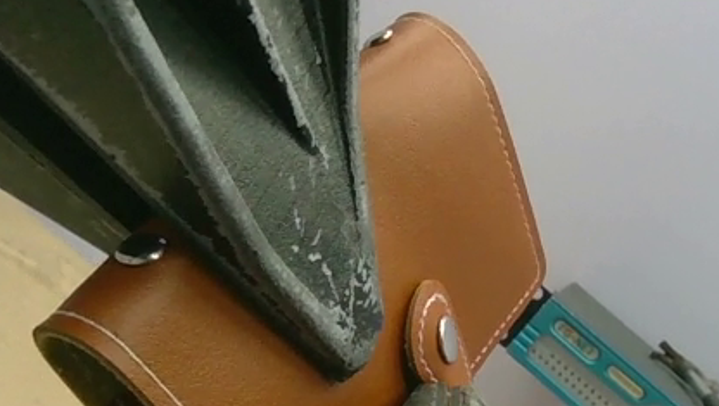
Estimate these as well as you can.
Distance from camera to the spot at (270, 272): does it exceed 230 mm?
No

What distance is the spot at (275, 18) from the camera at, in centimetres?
Approx. 11.8 cm

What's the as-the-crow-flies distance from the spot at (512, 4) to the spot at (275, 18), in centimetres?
Approx. 60.8 cm

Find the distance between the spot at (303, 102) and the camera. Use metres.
Approx. 0.121 m

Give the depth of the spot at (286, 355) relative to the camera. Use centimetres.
Approx. 11.7 cm

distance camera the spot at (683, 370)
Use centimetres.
Approx. 54.4 cm

